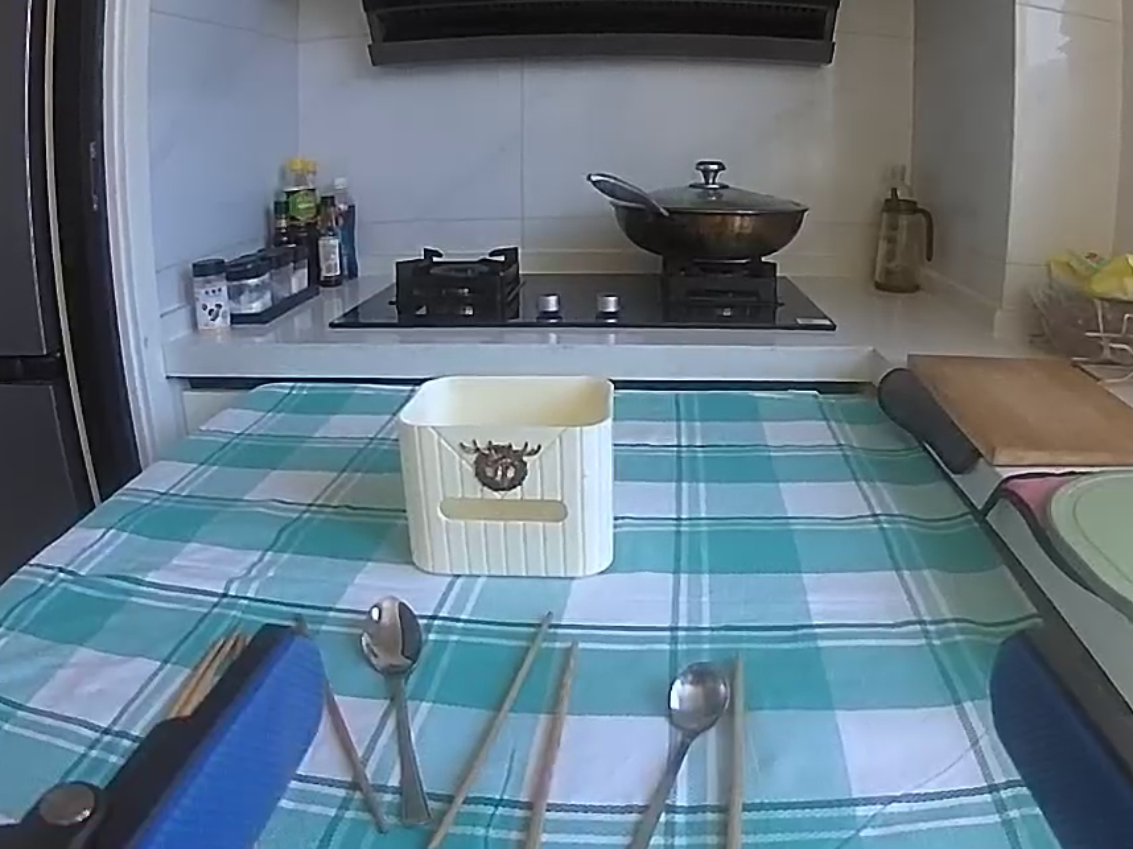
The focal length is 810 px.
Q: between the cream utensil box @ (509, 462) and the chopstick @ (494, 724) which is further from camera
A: The cream utensil box.
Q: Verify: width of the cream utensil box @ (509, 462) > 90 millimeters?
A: Yes.
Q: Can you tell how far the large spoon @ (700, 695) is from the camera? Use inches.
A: Roughly 17.9 inches.
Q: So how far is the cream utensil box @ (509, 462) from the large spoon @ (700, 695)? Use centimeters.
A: Roughly 22.5 centimeters.
